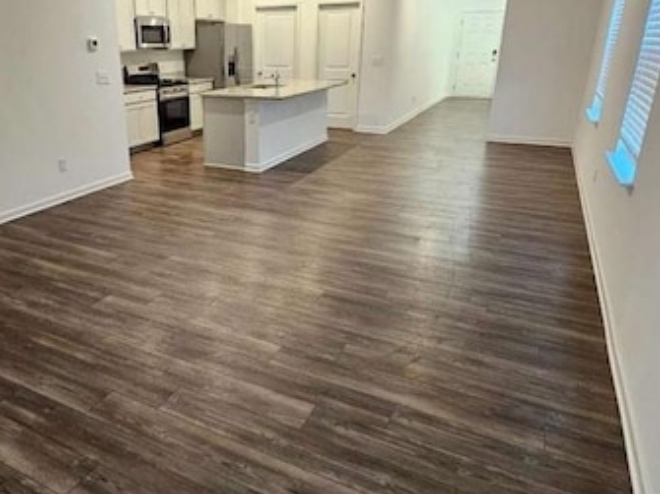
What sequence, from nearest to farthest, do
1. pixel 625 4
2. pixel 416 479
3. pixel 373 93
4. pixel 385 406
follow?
pixel 416 479, pixel 385 406, pixel 625 4, pixel 373 93

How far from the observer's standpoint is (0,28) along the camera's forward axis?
3881 mm

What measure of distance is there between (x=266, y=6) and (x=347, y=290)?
6806 millimetres

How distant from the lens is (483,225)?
4.65 metres

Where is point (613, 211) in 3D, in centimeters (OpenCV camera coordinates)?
(172, -23, 361)

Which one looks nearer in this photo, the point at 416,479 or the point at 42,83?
the point at 416,479

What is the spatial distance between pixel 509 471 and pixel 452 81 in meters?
12.5

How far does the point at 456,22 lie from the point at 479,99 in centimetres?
187

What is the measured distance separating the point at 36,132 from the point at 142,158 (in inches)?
87.7

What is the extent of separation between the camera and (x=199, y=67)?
26.9ft

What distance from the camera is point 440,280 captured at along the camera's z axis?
358 centimetres

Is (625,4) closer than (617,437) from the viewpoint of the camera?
No

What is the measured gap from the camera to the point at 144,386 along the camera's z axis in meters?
2.31

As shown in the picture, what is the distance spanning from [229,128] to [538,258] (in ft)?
11.7

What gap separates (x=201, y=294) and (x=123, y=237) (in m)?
1.26

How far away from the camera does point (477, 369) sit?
8.74 feet

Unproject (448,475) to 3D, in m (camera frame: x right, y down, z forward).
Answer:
(0.41, 0.83, 2.03)

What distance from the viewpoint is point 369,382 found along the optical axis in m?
2.49

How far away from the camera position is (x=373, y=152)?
7.20 metres

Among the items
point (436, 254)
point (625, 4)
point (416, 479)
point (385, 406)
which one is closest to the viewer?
point (416, 479)

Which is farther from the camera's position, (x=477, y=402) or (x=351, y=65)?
(x=351, y=65)

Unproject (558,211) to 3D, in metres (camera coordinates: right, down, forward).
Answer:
(1.99, -0.33, 5.12)

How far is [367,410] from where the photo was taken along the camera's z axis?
232 centimetres
